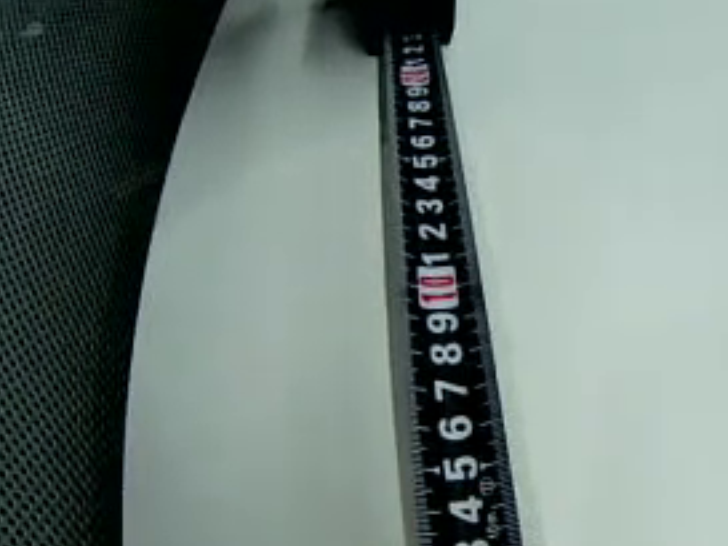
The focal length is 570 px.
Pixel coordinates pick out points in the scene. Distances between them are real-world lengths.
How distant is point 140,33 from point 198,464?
22.0 centimetres

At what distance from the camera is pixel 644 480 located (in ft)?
0.404

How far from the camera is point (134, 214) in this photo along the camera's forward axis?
229mm

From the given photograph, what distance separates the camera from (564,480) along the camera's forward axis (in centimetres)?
12.9

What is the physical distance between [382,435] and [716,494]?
91 mm

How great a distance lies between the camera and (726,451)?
12.1 centimetres

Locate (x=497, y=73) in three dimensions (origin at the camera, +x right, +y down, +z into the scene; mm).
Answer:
(50, -83, 218)

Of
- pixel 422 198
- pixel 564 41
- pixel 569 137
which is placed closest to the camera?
pixel 422 198

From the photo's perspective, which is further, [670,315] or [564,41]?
[564,41]

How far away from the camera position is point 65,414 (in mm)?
171

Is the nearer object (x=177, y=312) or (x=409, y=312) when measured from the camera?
(x=409, y=312)

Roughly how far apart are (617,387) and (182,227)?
0.528 feet

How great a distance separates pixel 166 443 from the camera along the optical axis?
0.530 ft

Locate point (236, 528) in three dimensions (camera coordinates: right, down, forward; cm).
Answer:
(-3.8, 6.8, 14.2)

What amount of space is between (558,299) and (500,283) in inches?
0.71

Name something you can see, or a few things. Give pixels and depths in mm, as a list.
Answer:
- numbered blade [449, 344]: 140 mm

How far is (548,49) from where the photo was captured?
0.222 meters

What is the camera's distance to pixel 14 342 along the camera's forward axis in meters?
0.164
